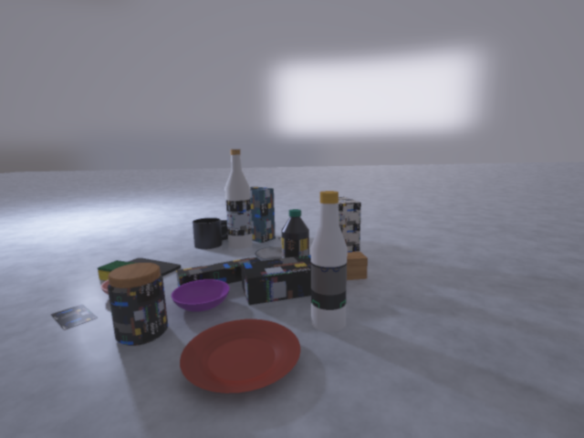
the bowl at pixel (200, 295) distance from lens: 67.1 cm
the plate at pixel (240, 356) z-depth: 47.5 cm
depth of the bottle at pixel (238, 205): 97.3 cm
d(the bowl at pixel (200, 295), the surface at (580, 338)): 66.6 cm
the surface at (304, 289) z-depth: 66.4 cm
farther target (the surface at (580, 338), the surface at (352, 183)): The surface at (352, 183)
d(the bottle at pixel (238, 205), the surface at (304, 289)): 40.5 cm
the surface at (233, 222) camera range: 98.5 cm
